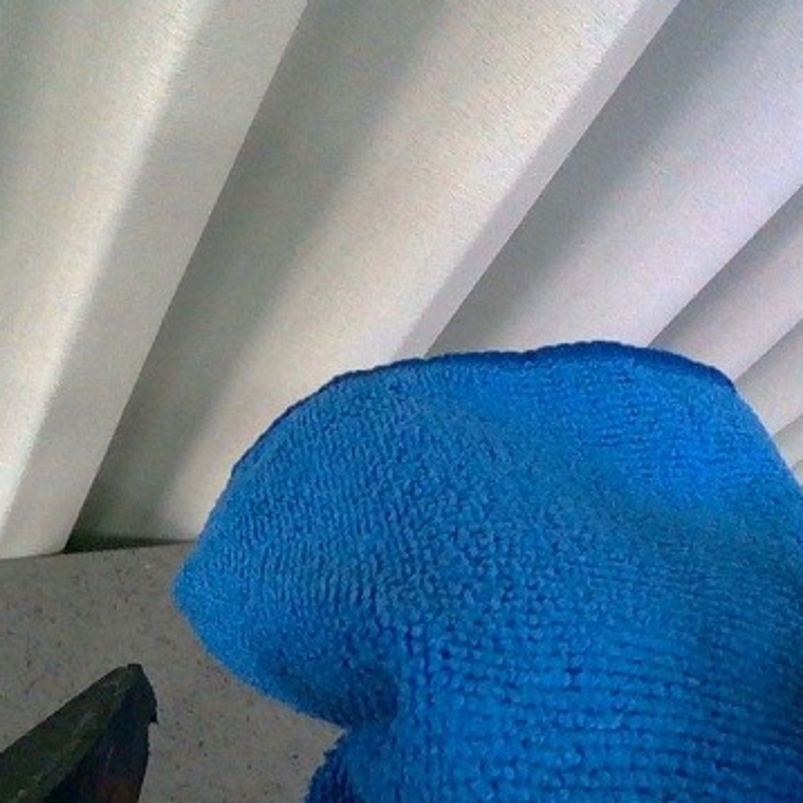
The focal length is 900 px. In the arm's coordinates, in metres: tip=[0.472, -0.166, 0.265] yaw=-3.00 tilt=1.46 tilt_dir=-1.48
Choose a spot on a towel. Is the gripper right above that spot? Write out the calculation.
Towel: pixel (564, 709)
Going straight down, the gripper lands at: (505, 707)
Offset right in the image ≈ 0.002 m
Offset up in the image ≈ -0.005 m
Image right, in the arm's axes = (cos(yaw), sin(yaw)) = (cos(-3.00), sin(-3.00)) = (-0.990, -0.141)
Image up, in the arm's axes = (-sin(yaw), cos(yaw)) = (0.141, -0.990)
Move = offset right · image right + offset up · image up = 0.002 · (-0.990, -0.141) + (-0.005) · (0.141, -0.990) = (-0.003, 0.005) m
New position = tip + move = (0.472, -0.166) + (-0.003, 0.005) = (0.469, -0.161) m
Distance to move = √((-0.003)² + 0.005²) = 0.006 m
Lined up (within 0.02 m)? 0.006 < 0.02, so yes
